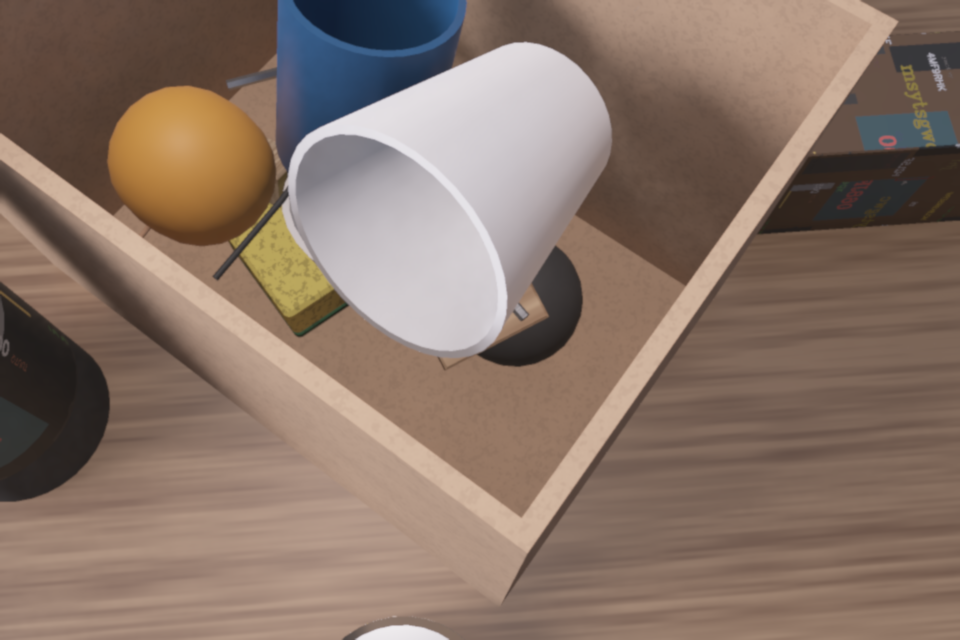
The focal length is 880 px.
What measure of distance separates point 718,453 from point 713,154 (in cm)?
15.8

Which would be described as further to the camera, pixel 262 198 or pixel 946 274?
pixel 946 274

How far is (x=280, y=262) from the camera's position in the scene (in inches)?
17.52

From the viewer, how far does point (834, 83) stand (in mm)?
266

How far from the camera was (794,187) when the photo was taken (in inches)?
17.48

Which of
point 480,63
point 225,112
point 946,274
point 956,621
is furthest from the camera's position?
point 946,274

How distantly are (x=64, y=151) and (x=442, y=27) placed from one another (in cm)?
20.8

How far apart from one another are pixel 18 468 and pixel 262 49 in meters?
0.27

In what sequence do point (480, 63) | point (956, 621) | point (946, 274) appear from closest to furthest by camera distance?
point (480, 63) → point (956, 621) → point (946, 274)

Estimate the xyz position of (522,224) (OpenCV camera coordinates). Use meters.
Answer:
(0.012, -0.028, 0.256)

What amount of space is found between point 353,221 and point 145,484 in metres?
0.21

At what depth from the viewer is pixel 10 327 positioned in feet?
1.17

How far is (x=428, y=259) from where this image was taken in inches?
12.52

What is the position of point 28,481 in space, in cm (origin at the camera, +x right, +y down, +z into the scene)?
(-21.2, 7.6, 41.5)

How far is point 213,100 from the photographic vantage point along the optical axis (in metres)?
0.38

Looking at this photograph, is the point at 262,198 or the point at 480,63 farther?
the point at 262,198

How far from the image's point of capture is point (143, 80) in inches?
17.62

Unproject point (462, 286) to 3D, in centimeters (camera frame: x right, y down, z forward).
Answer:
(-0.6, -1.2, 31.0)

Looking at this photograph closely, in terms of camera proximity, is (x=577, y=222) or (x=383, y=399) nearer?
(x=383, y=399)

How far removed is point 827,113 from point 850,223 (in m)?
0.25

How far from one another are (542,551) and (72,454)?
0.761 feet

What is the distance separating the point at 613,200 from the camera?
455 mm

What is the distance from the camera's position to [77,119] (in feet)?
1.39
